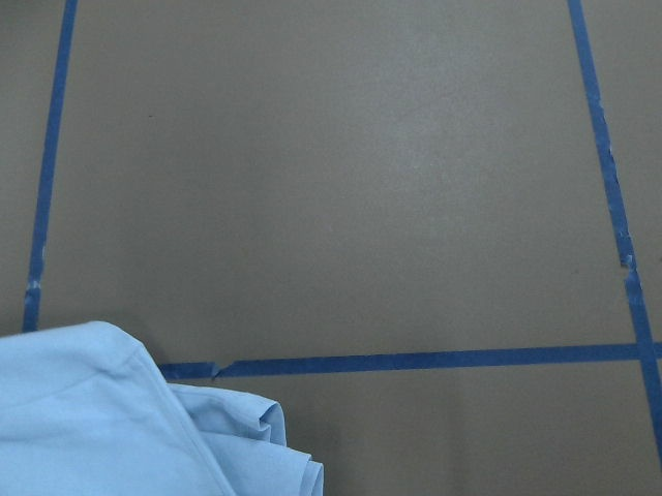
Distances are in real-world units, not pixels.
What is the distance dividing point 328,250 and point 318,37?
0.172 metres

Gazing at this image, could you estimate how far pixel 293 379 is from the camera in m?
0.301

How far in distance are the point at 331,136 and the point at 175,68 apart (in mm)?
136

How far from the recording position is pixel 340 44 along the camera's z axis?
0.368 m

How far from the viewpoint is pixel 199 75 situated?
366mm

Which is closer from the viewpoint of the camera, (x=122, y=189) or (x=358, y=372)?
(x=358, y=372)

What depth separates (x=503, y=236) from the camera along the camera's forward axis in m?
0.321

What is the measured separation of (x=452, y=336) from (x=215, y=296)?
0.514 feet

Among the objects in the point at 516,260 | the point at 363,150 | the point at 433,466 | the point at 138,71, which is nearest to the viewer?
the point at 433,466

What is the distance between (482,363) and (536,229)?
0.097 metres

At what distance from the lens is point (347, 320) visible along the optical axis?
12.21 inches

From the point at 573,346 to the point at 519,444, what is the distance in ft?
0.228

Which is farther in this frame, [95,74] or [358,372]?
[95,74]

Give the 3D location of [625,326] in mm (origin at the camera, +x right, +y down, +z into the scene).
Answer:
(185, 50, 301)

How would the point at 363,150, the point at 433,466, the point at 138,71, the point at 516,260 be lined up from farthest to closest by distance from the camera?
1. the point at 138,71
2. the point at 363,150
3. the point at 516,260
4. the point at 433,466

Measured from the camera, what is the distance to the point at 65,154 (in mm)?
353

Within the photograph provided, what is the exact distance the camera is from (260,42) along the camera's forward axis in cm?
37.2

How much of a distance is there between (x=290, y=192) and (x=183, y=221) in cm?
7.7

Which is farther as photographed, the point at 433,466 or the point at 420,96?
the point at 420,96

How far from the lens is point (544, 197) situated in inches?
12.85

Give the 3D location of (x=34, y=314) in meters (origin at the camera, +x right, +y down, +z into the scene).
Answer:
(-0.200, 0.046, 0.320)

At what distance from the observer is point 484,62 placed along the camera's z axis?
35.8 centimetres

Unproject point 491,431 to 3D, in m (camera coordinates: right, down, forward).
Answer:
(0.096, 0.112, 0.288)
